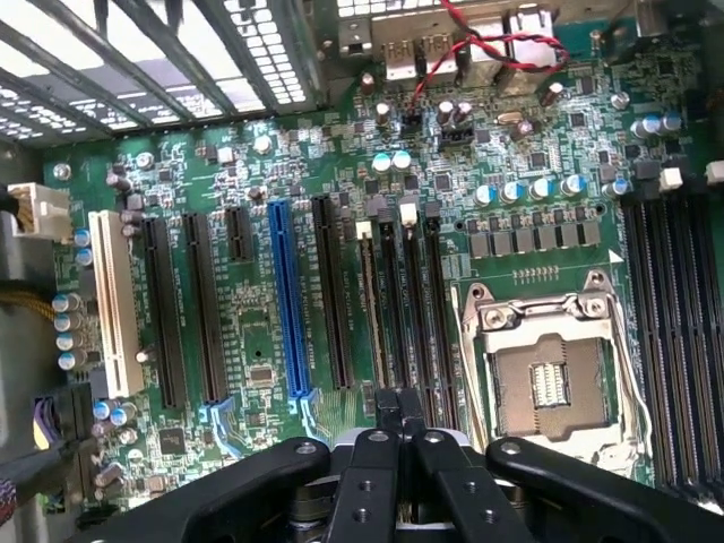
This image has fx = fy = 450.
Of the surface at <697, 520> and the surface at <620, 198>, which sits deeper in the scene?

The surface at <620, 198>

Please tell me the depth of the motherboard near <255, 328> as seen from the camera.

21.4 cm

Depth estimate for the CPU socket near <549, 379>, please.

20.6 cm

Let me know the depth of the surface at <71, 175>.

21.6 cm

